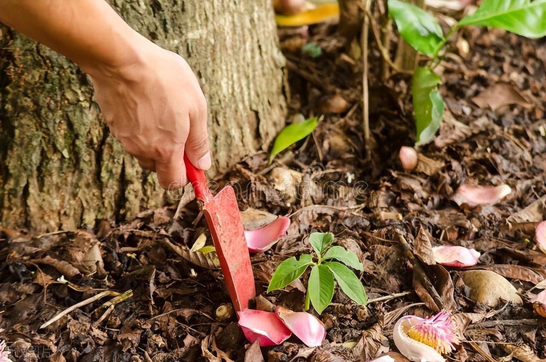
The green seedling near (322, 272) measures 68 millimetres across.
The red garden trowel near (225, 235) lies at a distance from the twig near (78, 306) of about 145 millimetres.
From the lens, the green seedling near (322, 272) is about 647 millimetres away.
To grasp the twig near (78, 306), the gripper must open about 4 millimetres.
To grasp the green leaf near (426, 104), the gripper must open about 30 millimetres.
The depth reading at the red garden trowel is 671 millimetres.
